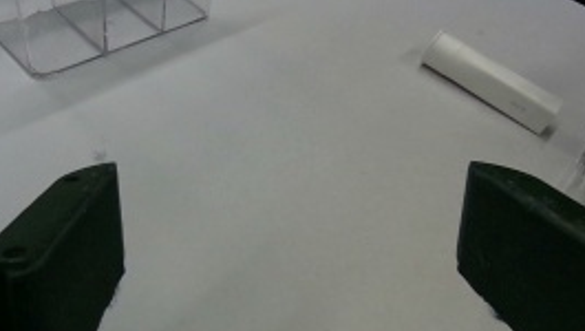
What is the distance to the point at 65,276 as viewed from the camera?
6.6cm

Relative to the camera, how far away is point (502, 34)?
40.2 centimetres

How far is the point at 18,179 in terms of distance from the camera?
0.658 feet

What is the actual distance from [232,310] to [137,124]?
0.11 meters

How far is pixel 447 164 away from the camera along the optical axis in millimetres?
276

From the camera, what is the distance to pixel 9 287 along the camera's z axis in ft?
0.19

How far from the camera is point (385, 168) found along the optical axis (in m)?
0.26

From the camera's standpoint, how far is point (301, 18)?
348 millimetres

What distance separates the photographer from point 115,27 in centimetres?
26.0

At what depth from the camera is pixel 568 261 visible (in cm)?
7.7

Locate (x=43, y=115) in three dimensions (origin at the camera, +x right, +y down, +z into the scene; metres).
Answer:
(-0.125, -0.025, 0.228)

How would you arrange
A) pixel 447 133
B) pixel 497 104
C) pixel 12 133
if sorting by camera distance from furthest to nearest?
pixel 497 104, pixel 447 133, pixel 12 133

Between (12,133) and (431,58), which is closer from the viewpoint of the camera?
(12,133)

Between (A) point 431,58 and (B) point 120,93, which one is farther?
(A) point 431,58

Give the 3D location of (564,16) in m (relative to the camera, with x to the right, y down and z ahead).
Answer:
(0.246, -0.136, 0.453)

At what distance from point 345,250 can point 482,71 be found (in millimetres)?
169

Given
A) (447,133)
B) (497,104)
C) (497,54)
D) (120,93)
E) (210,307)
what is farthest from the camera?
(497,54)

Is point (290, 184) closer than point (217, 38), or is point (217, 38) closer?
point (290, 184)

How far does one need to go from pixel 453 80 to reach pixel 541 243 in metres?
0.27

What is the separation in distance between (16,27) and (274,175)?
149 mm

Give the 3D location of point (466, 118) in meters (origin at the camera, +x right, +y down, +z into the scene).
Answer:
(0.109, -0.030, 0.312)

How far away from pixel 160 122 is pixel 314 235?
3.89 inches

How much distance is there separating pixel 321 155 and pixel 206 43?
11.0 centimetres
